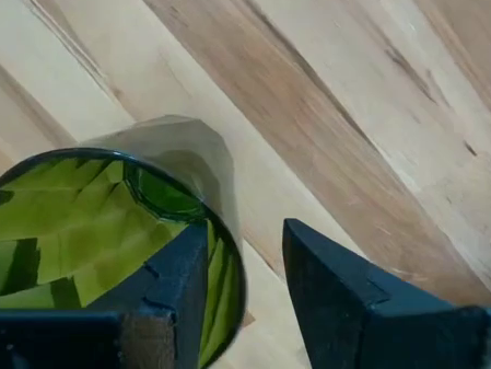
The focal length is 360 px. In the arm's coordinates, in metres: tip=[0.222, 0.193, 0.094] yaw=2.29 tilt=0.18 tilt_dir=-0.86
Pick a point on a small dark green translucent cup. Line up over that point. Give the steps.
Small dark green translucent cup: pixel (63, 239)
Going straight down, the gripper lands at: (265, 142)
Error right in the picture ~ -0.081 m
Error up in the picture ~ -0.024 m
Picture right, in the arm's axes = (cos(yaw), sin(yaw)) = (cos(2.29), sin(2.29)) = (-0.659, 0.752)
Picture up, in the arm's axes = (-sin(yaw), cos(yaw)) = (-0.752, -0.659)
Move = error right * picture right + error up * picture up = -0.081 * (-0.659, 0.752) + (-0.024) * (-0.752, -0.659) = (0.071, -0.045) m
Goal = tip + move = (0.222, 0.193) + (0.071, -0.045) = (0.293, 0.148) m
Length of the move = sqrt(0.071**2 + (-0.045)**2) = 0.084 m
Lined up already (within 0.02 m)? 0.084 >= 0.02, so no
